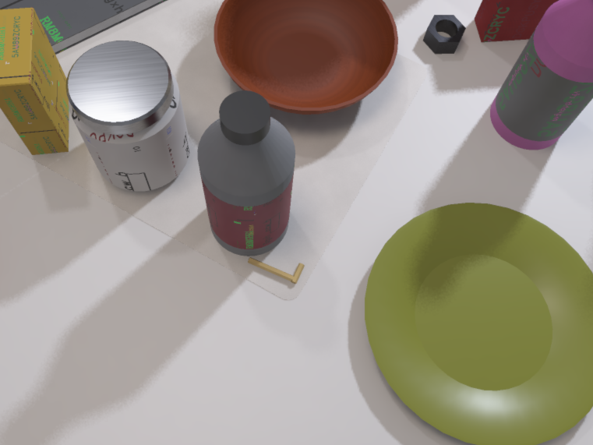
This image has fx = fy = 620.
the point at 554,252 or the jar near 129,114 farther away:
the point at 554,252
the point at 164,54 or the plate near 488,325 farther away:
the point at 164,54
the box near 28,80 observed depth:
43.0 cm
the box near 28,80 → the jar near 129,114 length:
8.0 cm
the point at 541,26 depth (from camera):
45.3 cm
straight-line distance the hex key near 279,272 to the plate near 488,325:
16.5 cm
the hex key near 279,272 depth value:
47.9 cm
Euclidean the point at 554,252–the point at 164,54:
37.8 cm
